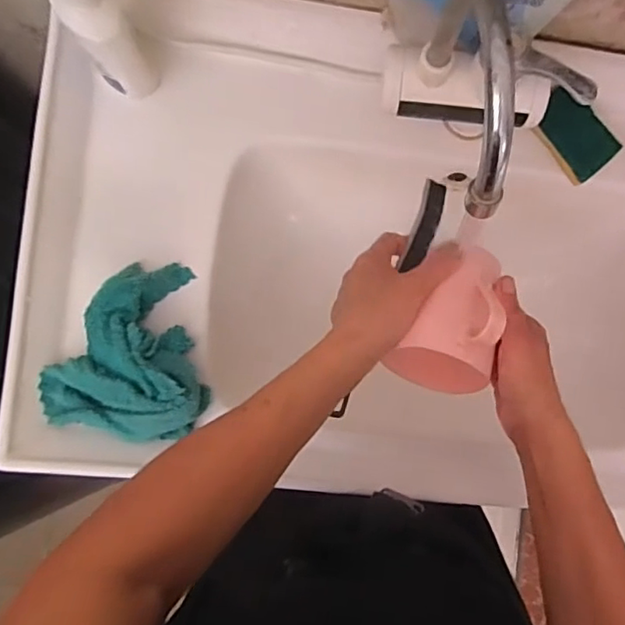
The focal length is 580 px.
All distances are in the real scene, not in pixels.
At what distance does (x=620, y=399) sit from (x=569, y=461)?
0.264 metres

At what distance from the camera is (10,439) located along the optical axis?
1.805 ft

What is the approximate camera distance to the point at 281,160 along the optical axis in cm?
64.5

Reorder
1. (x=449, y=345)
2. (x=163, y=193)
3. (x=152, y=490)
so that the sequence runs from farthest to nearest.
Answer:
1. (x=163, y=193)
2. (x=449, y=345)
3. (x=152, y=490)

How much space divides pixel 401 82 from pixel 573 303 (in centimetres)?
33.6

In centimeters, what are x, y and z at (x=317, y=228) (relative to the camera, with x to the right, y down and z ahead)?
(1.2, -9.9, 70.1)

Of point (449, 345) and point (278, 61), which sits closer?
point (449, 345)

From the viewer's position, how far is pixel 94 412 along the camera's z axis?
1.829 feet

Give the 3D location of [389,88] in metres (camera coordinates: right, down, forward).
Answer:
(0.074, -0.202, 0.529)

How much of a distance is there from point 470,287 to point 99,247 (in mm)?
363

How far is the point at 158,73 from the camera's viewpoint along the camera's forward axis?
0.603m

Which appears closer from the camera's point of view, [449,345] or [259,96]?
[449,345]

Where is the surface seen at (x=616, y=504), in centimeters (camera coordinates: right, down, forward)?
(34.4, 21.7, 59.4)

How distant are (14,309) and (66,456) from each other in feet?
0.461

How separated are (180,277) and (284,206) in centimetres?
15.4

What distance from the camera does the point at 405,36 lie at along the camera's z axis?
54.2cm

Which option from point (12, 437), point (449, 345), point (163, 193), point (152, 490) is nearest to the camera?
point (152, 490)

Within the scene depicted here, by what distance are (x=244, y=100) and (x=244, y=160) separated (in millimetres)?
58

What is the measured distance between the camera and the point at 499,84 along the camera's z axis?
0.328 m

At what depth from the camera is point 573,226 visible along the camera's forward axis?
0.649 m

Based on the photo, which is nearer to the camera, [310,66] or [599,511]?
[599,511]

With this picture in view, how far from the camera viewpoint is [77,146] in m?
0.597

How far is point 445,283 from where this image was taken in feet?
1.469
